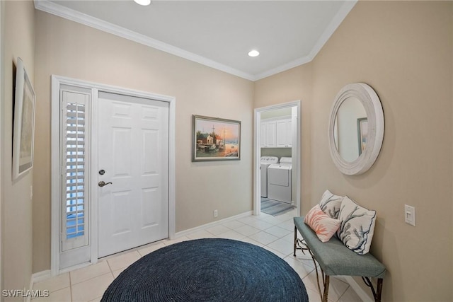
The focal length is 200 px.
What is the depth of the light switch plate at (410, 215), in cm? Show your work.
Endpoints: (409, 205), (409, 224)
Real size: about 13.1 cm
Size in the image = 224 - 205 = 19 px
Distance = focal length * real size / size in the image = 200 * 13.1 / 19 = 137.9 cm
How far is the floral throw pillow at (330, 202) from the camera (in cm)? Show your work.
Endpoints: (339, 195), (331, 217)
Real size: about 25.0 cm
Size in the image = sqrt((339 - 331)^2 + (217 - 195)^2) = 23 px
Distance = focal length * real size / size in the image = 200 * 25.0 / 23 = 217.4 cm
